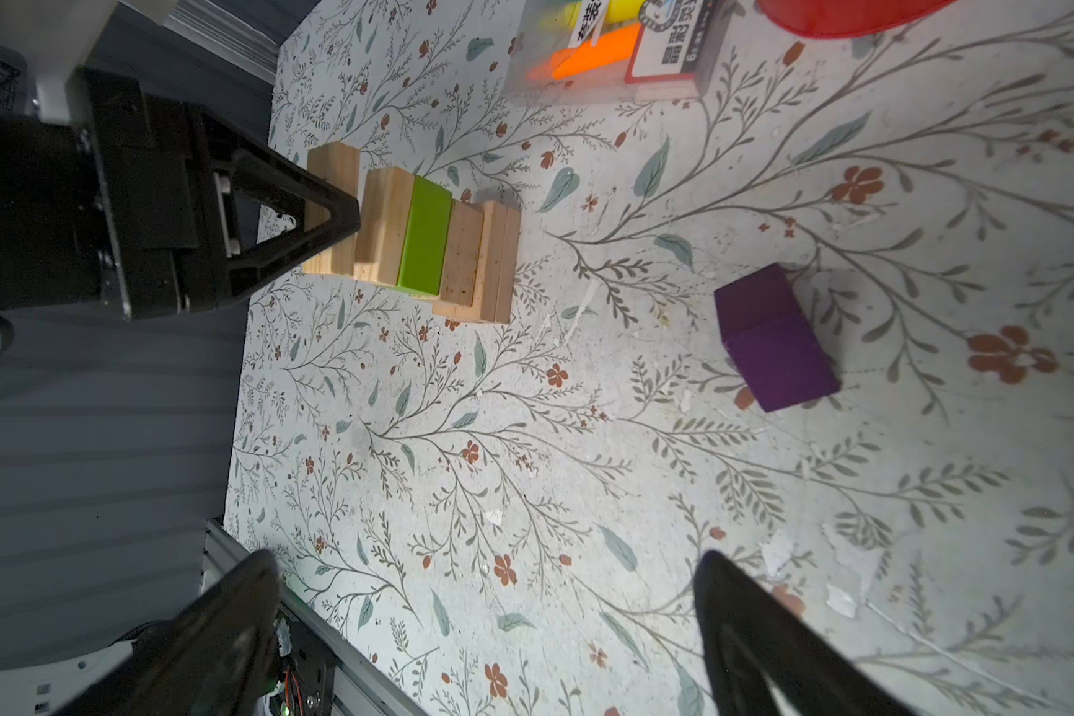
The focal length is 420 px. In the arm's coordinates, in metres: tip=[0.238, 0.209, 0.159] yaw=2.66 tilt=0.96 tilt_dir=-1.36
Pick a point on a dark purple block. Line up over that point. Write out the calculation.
Dark purple block: at (774, 339)
Where the gripper would land: (690, 496)
Error right in the picture ≈ 0.046 m
Error up in the picture ≈ 0.063 m
Picture right, in the arm's axes = (cos(yaw), sin(yaw)) = (cos(2.66), sin(2.66)) = (-0.886, 0.463)
Picture up, in the arm's axes = (-sin(yaw), cos(yaw)) = (-0.463, -0.886)
Move = error right * picture right + error up * picture up = 0.046 * (-0.886, 0.463) + 0.063 * (-0.463, -0.886) = (-0.070, -0.035) m
Target = tip + move = (0.238, 0.209) + (-0.070, -0.035) = (0.168, 0.174) m
Distance to move = sqrt((-0.070)^2 + (-0.035)^2) = 0.078 m
Lined up already (within 0.02 m)? 0.078 >= 0.02, so no
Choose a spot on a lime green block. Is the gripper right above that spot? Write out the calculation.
Lime green block: at (425, 237)
Where the gripper would land: (690, 496)
Error right in the picture ≈ -0.107 m
Error up in the picture ≈ 0.134 m
Picture right, in the arm's axes = (cos(yaw), sin(yaw)) = (cos(2.66), sin(2.66)) = (-0.886, 0.463)
Picture up, in the arm's axes = (-sin(yaw), cos(yaw)) = (-0.463, -0.886)
Move = error right * picture right + error up * picture up = -0.107 * (-0.886, 0.463) + 0.134 * (-0.463, -0.886) = (0.033, -0.168) m
Target = tip + move = (0.238, 0.209) + (0.033, -0.168) = (0.271, 0.041) m
Distance to move = sqrt(0.033^2 + (-0.168)^2) = 0.171 m
Lined up (within 0.02 m)? 0.171 >= 0.02, so no
